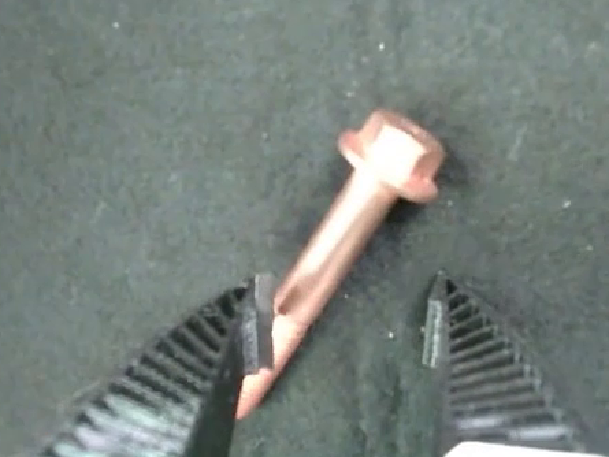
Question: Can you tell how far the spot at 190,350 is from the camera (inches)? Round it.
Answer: 4 inches

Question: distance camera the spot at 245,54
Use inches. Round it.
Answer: 7 inches

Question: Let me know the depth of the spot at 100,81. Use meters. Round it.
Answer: 0.21 meters

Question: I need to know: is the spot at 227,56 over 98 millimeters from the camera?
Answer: Yes

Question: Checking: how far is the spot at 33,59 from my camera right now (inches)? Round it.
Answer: 8 inches

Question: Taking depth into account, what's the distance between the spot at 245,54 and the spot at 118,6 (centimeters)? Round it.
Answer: 5 centimeters

